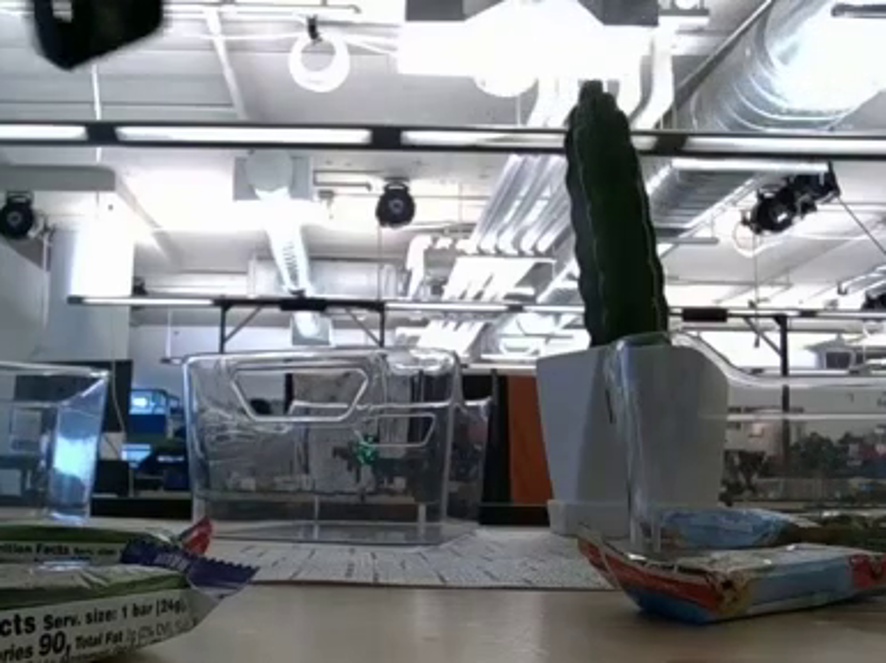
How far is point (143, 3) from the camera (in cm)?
31.0
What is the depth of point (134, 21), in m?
0.298
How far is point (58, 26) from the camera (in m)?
0.274
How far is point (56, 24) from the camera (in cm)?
27.3
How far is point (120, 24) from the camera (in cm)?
29.6
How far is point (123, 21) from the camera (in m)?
0.297
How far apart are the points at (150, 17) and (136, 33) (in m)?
0.010
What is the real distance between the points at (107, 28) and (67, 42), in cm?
2.0
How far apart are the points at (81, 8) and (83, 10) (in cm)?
0.1
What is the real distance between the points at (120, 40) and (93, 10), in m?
0.015
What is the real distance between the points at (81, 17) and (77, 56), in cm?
2.3
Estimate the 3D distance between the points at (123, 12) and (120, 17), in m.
0.002
